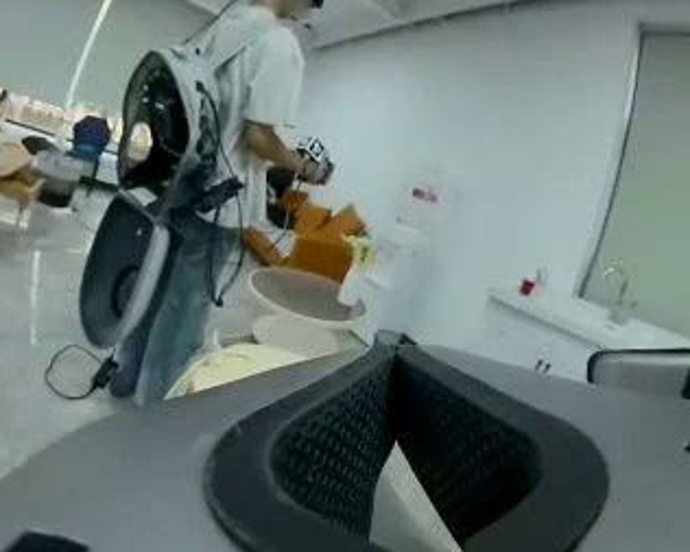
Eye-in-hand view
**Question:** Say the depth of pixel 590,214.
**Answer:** 144.2 cm

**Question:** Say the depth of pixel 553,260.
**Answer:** 160.4 cm

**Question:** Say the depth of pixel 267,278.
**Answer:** 166.1 cm

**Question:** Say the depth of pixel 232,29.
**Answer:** 72.4 cm

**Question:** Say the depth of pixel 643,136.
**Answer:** 127.2 cm

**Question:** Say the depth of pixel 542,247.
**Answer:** 165.4 cm

